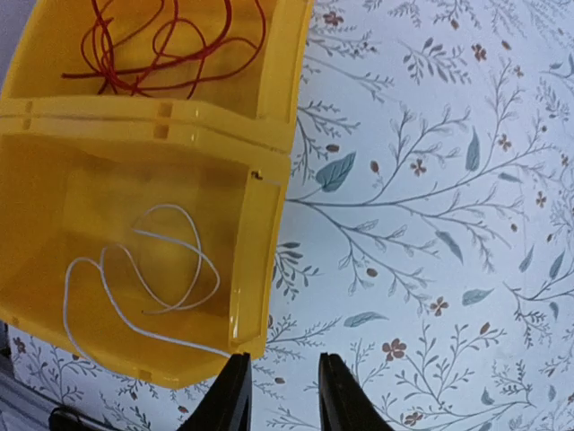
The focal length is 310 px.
the surface at (369,71) depth: 20 centimeters.
the surface at (299,326)/the surface at (274,83) closer to camera: The surface at (274,83).
the surface at (355,340) z distance from camera: 20 centimeters.
